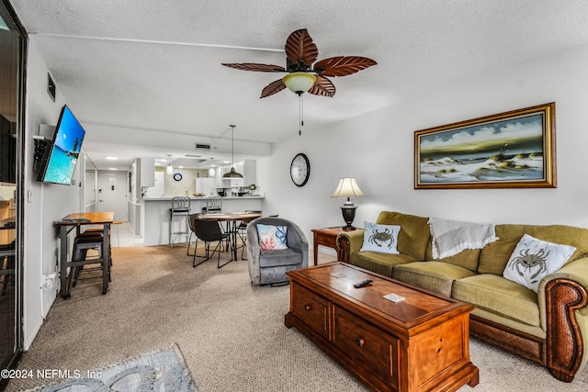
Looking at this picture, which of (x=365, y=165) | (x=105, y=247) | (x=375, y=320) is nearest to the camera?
(x=375, y=320)

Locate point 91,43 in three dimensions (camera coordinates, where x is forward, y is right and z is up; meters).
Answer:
(2.40, -1.71, 1.28)

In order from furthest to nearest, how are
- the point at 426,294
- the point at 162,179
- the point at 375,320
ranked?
the point at 162,179 → the point at 426,294 → the point at 375,320

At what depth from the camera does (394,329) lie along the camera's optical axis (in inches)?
58.1

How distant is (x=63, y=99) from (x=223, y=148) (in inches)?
121

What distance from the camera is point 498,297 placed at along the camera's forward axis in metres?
2.01

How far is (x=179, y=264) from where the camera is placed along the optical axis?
4469mm

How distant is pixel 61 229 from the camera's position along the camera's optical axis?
2994 millimetres

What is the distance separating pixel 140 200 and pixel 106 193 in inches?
238

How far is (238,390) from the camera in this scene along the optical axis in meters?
1.64

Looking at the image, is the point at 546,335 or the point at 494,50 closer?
the point at 546,335

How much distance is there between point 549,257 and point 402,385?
1.54m

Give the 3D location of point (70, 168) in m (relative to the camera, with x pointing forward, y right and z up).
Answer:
(3.12, -2.45, 0.30)

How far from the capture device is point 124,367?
1838mm

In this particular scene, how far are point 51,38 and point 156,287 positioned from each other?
8.62 ft

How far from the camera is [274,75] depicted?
10.1ft

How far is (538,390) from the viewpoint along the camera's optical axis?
164 centimetres

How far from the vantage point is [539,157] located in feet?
8.67

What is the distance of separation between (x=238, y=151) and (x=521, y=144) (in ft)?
17.1

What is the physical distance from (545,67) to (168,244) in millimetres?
6574

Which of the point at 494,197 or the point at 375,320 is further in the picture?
the point at 494,197

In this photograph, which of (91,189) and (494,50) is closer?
(494,50)

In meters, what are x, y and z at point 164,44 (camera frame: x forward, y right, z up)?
(2.41, -1.09, 1.28)
